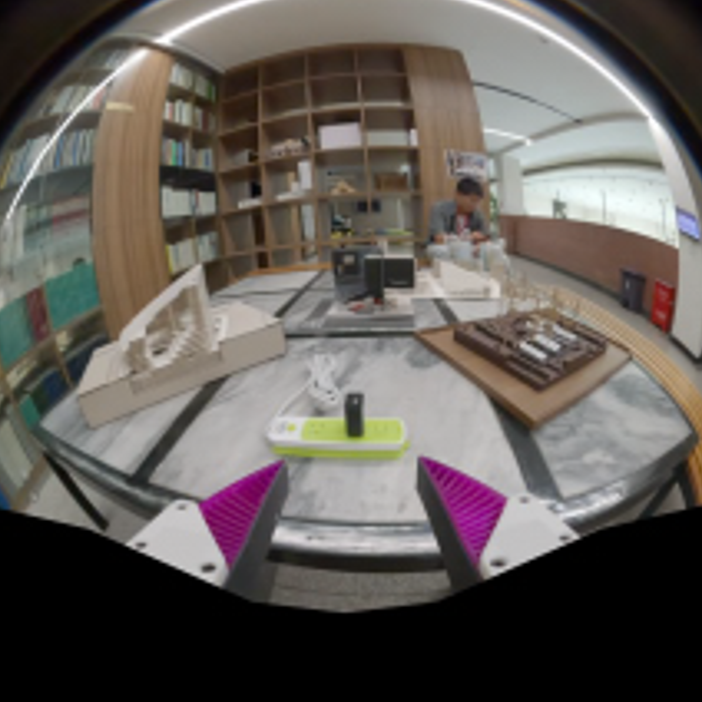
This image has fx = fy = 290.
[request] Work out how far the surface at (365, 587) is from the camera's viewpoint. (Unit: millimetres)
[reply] 726 mm
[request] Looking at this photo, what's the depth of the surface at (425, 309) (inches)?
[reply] 38.9 in
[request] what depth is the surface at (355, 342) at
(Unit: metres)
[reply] 0.764 m
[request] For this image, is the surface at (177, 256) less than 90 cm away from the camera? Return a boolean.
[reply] false
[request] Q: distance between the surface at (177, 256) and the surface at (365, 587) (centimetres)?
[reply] 266.6 cm
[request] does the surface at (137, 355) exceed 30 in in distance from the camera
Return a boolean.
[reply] false
